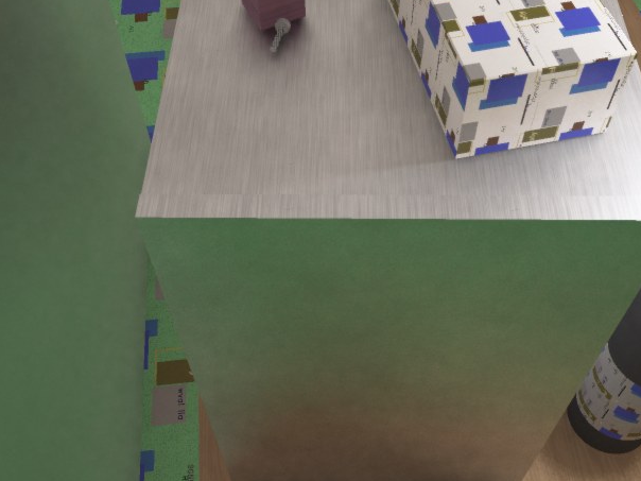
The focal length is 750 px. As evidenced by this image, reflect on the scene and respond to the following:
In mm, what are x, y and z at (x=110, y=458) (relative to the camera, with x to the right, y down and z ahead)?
(-387, 402, 1388)

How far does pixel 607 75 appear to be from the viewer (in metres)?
0.395

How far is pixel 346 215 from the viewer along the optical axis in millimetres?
402

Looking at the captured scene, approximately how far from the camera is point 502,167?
1.377 ft

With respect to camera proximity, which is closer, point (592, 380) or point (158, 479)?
point (592, 380)

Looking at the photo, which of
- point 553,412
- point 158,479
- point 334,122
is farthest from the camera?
point 158,479

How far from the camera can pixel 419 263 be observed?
434 mm

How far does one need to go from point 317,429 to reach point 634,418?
1.034 feet

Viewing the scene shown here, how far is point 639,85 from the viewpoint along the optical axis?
45.5 cm

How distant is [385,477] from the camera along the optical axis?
74.2 centimetres

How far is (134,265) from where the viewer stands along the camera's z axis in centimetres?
175.9

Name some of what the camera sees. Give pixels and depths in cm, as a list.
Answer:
- bolt (280, 29): 48.2 cm

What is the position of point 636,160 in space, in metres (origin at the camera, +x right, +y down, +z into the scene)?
(0.176, -0.044, 0.420)

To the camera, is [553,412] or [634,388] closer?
[553,412]

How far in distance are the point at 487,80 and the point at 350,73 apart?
112 millimetres

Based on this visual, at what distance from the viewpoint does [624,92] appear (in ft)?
1.482

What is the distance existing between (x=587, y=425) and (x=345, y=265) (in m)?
0.471

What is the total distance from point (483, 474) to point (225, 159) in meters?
0.458
